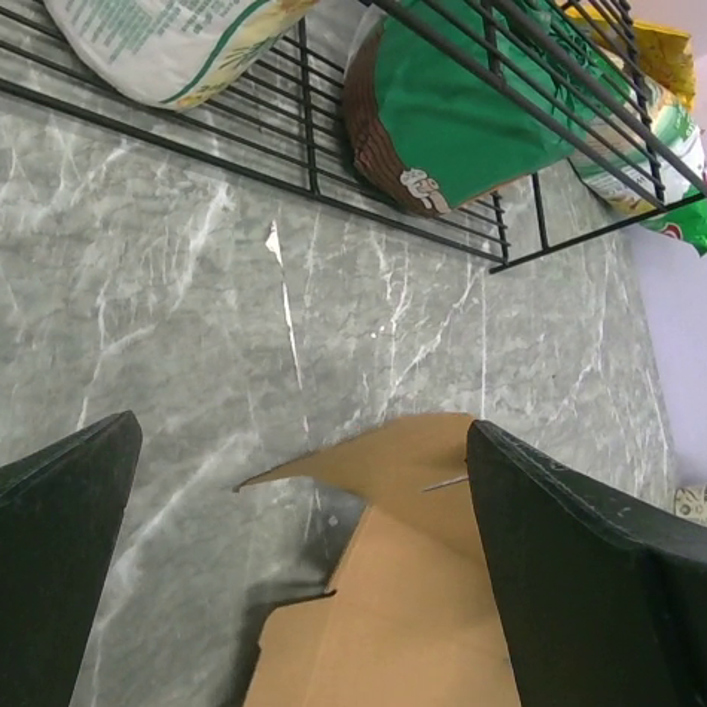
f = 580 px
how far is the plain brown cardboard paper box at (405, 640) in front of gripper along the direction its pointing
9 millimeters
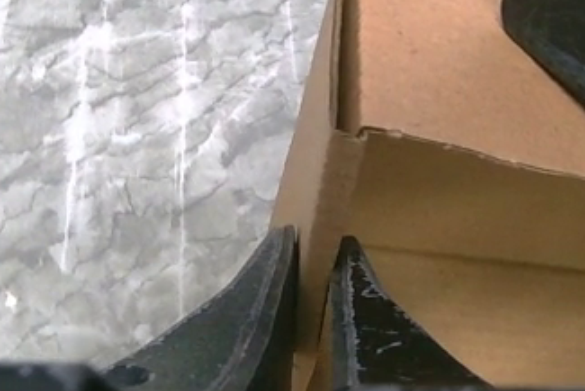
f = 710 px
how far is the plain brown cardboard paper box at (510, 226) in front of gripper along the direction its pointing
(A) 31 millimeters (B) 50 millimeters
A
